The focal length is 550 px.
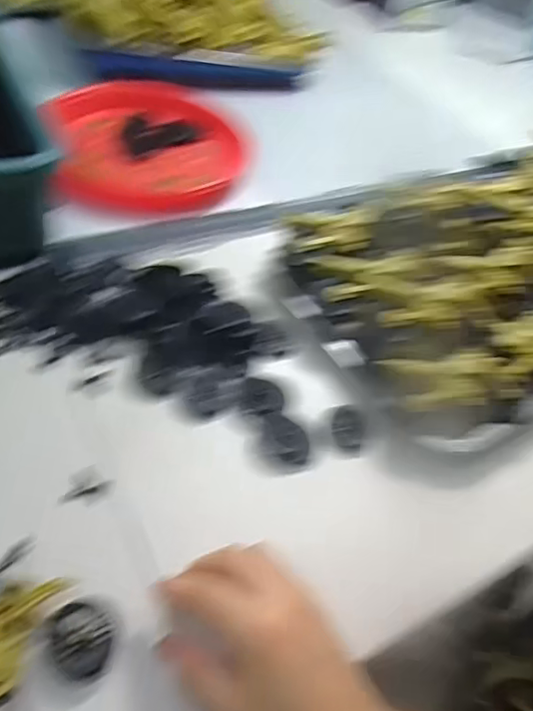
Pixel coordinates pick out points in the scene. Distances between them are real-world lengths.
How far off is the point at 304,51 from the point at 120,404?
65.8cm

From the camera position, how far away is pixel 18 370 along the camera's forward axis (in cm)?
41.9

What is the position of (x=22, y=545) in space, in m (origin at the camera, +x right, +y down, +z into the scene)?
(-0.141, 0.110, 0.319)

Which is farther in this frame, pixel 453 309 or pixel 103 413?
pixel 453 309

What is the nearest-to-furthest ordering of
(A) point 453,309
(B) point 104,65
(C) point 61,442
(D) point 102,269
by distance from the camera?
(C) point 61,442 → (A) point 453,309 → (D) point 102,269 → (B) point 104,65

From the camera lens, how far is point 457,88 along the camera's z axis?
1170 millimetres

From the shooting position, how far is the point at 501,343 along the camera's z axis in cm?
47.3

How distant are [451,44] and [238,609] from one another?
48.63 inches

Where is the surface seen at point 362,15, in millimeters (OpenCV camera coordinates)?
(192, -679, 1105)

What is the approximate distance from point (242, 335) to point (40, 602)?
9.78 inches

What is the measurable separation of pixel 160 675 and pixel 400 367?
262mm

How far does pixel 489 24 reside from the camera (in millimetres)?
1142

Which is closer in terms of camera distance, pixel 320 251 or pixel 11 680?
pixel 11 680

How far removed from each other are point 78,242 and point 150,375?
7.36 inches

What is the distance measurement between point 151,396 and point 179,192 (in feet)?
0.98

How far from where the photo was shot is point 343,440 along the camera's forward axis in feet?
1.38

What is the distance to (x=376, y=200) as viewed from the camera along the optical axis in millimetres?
530

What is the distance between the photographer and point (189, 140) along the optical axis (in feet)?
2.22

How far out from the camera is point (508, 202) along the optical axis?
59.8 centimetres

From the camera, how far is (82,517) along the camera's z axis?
350mm

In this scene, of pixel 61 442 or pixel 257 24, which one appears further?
pixel 257 24

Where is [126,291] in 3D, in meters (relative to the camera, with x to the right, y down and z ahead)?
(-0.118, -0.054, 0.467)

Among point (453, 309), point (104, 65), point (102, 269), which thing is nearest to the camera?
point (453, 309)
